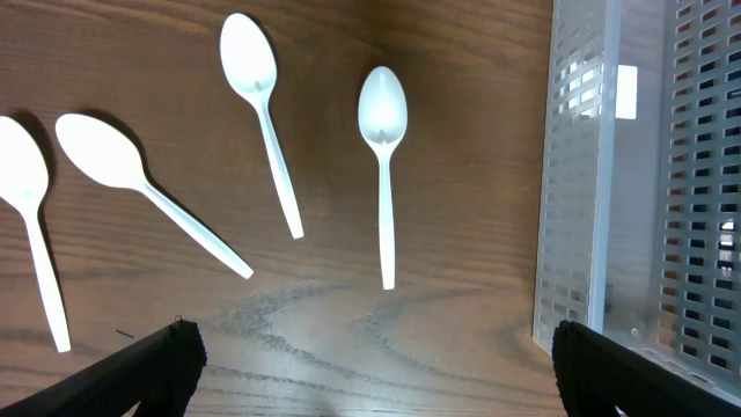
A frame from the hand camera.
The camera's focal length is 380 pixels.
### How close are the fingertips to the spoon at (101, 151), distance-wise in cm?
Approximately 27 centimeters

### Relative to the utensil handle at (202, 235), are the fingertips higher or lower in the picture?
Lower

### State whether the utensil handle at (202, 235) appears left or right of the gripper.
Left

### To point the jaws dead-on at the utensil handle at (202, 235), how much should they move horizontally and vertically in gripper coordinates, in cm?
Left by 13 centimeters, down by 7 centimeters

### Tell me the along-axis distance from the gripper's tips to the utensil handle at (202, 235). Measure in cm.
Approximately 17 centimeters

